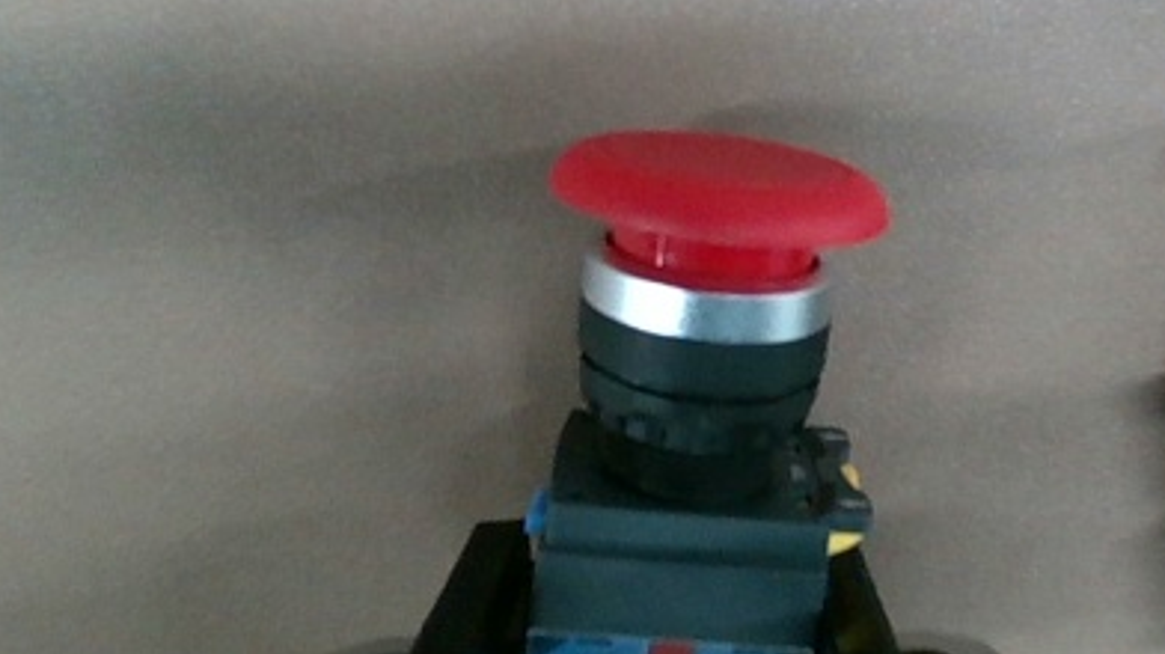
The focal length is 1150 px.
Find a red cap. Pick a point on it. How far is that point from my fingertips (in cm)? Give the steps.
Where the fingertips would meet: pixel (665, 581), depth ≈ 16.4 cm
Red cap: pixel (711, 209), depth ≈ 11.8 cm
Ahead = object depth − fingertip depth = 11.8 − 16.4 = -4.6 cm
Right of the fingertips ≈ 0.8 cm
Down from the fingertips ≈ -5.5 cm
Distance = √(ahead² + right² + down²) = √((-4.6)² + 0.8² + (-5.5)²) = 7.2 cm
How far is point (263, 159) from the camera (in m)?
0.151
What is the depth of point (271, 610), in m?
0.161
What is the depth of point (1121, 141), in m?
0.155
